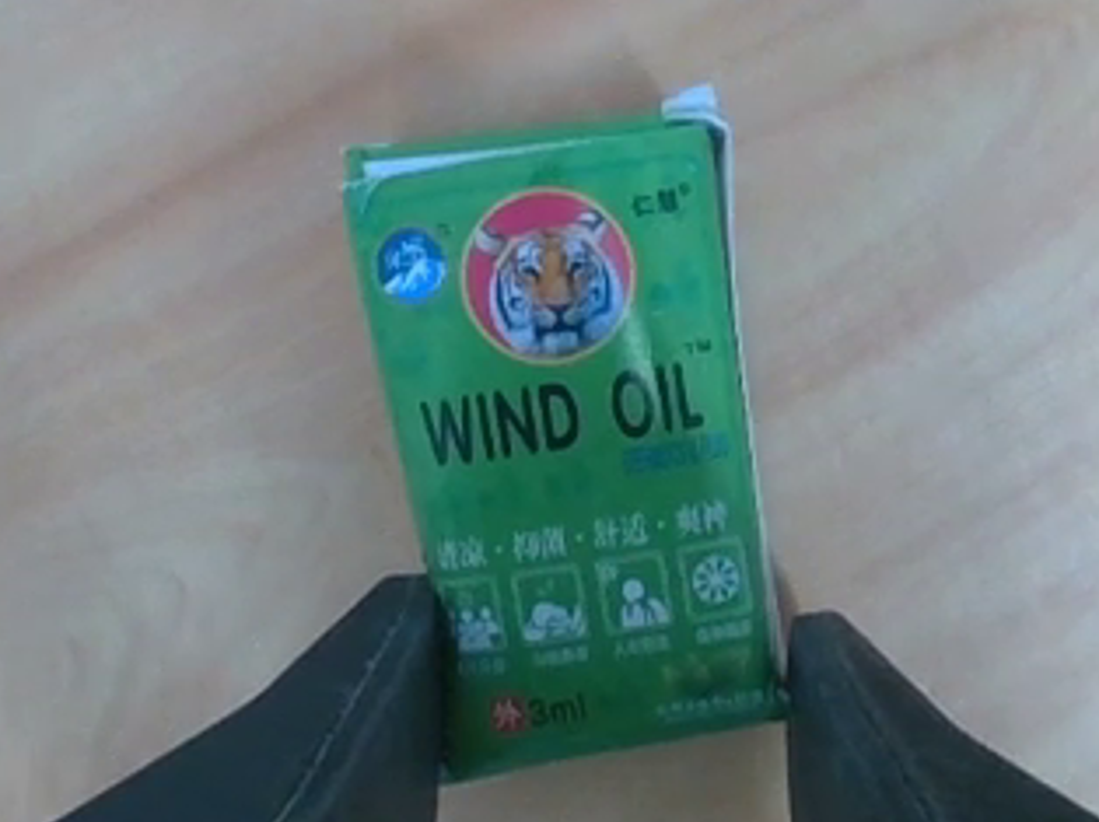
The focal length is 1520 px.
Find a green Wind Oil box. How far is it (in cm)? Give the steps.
Pixel: (537, 239)
Endpoints: (528, 130), (638, 743)
Size in pixels = sqrt((638 - 528)^2 + (743 - 130)^2) = 623 px
Real size ≈ 5.6 cm
Distance = focal length * real size / size in pixels = 1520 * 5.6 / 623 = 13.7 cm
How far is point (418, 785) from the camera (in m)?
0.122
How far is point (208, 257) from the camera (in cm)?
15.3
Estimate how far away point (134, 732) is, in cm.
15.8
